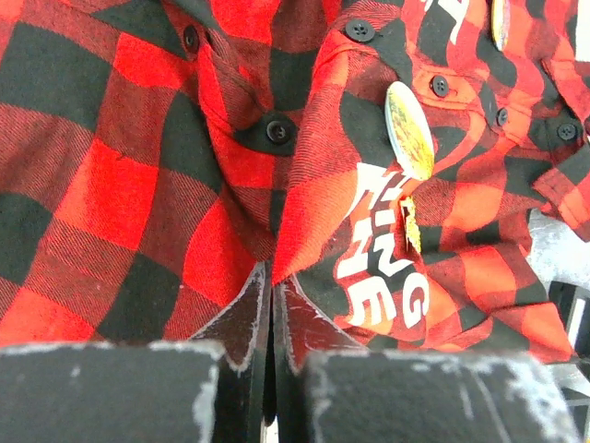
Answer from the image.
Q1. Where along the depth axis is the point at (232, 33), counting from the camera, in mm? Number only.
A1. 204

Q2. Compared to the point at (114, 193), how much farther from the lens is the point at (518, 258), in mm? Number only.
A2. 107

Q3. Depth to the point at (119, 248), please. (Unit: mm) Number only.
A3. 197

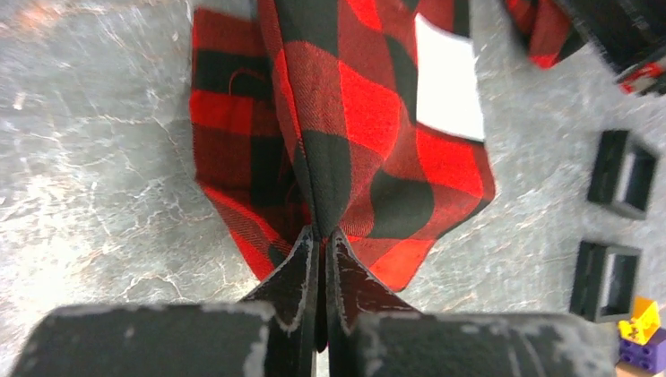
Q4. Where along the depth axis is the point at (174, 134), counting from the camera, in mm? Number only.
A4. 187

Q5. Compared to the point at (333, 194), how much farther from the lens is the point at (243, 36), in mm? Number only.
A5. 52

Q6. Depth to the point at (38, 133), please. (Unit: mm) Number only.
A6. 162

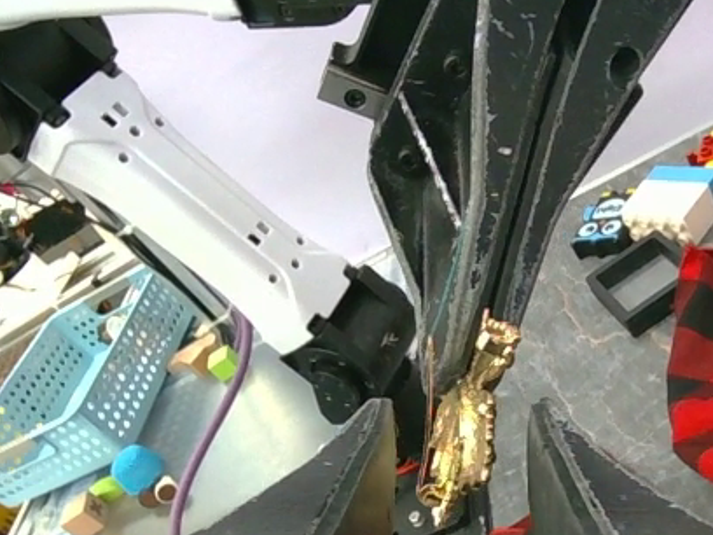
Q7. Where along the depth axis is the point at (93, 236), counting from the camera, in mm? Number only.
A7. 1458

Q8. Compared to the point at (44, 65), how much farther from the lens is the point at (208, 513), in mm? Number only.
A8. 231

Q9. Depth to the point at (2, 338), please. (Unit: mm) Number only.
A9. 1386

